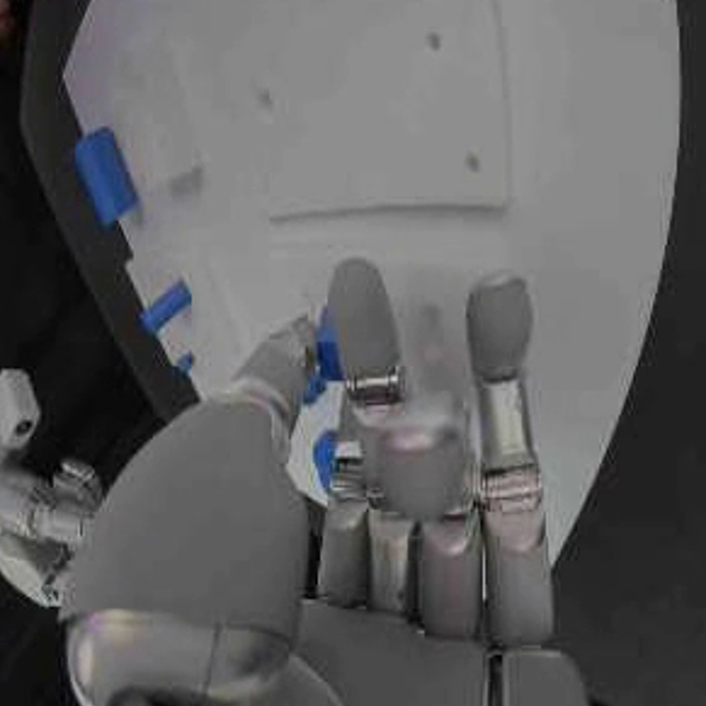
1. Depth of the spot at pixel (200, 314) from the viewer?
22.8 cm.
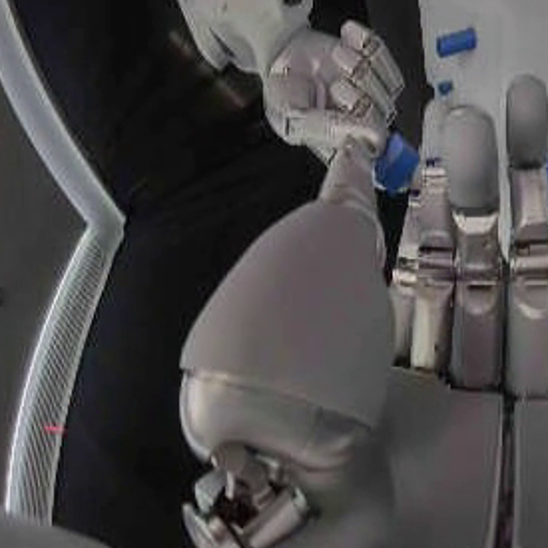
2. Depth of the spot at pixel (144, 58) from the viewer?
90.7 cm.
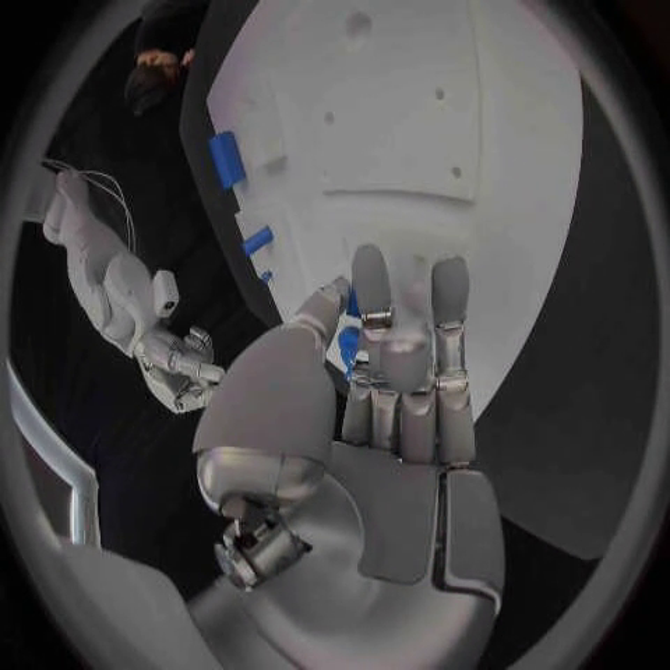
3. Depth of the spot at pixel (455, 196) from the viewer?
7.2 cm.
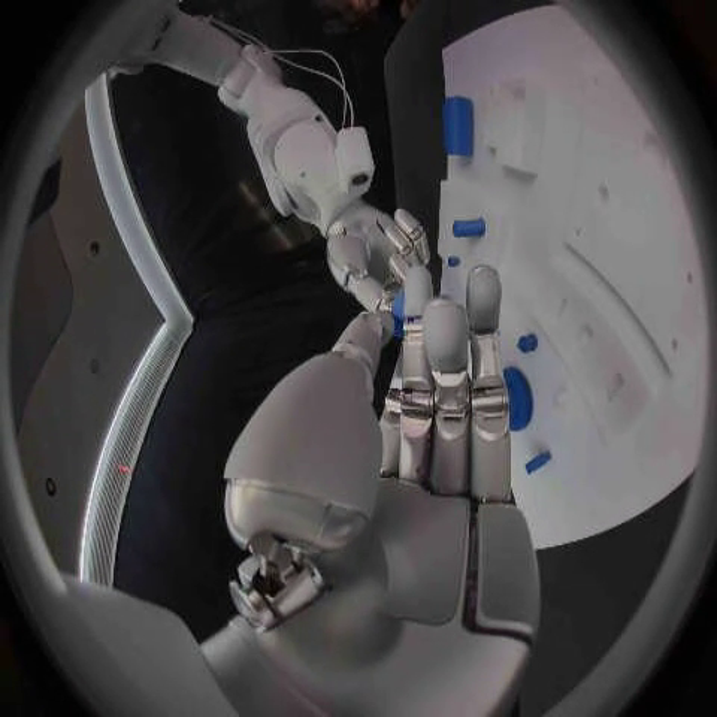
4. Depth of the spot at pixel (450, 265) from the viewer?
26.0 cm.
